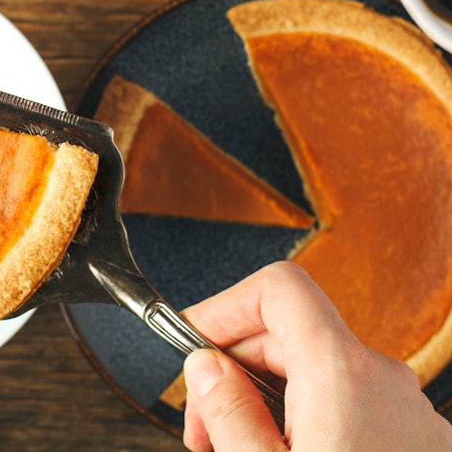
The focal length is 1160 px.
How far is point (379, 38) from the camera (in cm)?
52.3
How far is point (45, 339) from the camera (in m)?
0.558
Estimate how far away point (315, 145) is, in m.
0.530
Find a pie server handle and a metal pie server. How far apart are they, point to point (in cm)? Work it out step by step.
Pie server handle: at (170, 323), depth ≈ 43.2 cm
Metal pie server: at (101, 213), depth ≈ 44.3 cm
Difference in the image plane ≈ 4.7 cm
Depth difference = 44.3 - 43.2 = 1.1 cm
Total distance = √(difference in the image plane² + depth difference²) = √(4.7² + 1.1²) = 4.8 cm
